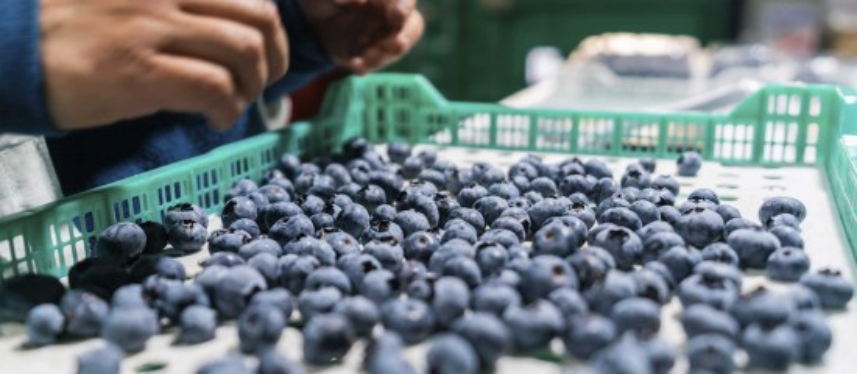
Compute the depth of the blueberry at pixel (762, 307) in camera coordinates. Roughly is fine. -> 353 mm
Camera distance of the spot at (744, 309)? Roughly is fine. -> 359 mm
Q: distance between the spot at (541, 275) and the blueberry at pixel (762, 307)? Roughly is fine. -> 61 mm
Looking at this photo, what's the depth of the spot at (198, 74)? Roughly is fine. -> 393 mm
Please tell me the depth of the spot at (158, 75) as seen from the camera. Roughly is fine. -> 384 mm
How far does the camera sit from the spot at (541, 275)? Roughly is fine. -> 374 mm
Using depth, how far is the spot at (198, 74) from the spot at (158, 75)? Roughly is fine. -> 13 mm
